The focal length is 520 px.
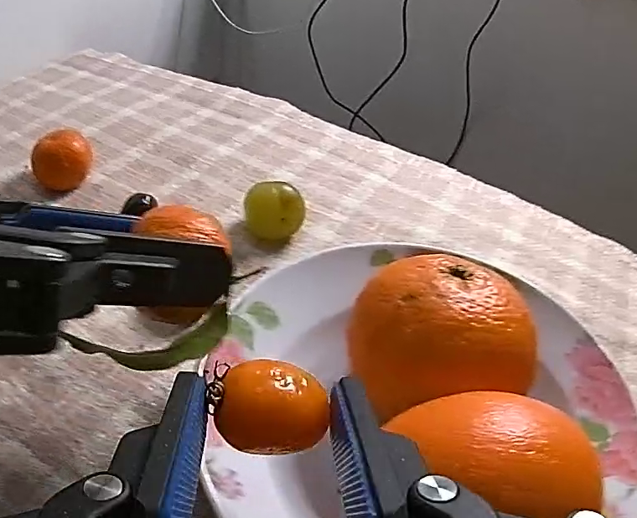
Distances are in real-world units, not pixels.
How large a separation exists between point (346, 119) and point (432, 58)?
15.0 cm

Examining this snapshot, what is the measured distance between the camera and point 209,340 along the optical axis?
0.491 ft

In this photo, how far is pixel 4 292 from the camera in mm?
72

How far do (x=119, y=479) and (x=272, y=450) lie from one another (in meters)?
0.044

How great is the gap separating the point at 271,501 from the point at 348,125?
0.599m

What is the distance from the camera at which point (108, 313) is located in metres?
0.223

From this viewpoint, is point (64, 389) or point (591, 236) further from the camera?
point (591, 236)

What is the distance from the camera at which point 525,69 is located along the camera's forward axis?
0.550 meters

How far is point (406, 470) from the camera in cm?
8.7

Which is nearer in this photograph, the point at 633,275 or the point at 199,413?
the point at 199,413

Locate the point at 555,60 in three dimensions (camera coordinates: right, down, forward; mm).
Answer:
(281, -228, 527)

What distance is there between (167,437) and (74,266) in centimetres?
3.8

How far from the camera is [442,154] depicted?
67.0 cm

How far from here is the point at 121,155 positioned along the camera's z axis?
32.7 cm

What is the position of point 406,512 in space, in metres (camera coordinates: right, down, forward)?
(0.015, 0.041, 0.076)

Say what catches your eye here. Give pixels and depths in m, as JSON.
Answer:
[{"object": "little orange fruit", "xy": [272, 407], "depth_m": 0.112}, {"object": "plate", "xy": [629, 485], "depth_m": 0.156}]

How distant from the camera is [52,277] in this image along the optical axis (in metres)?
0.077

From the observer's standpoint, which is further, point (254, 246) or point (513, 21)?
point (513, 21)
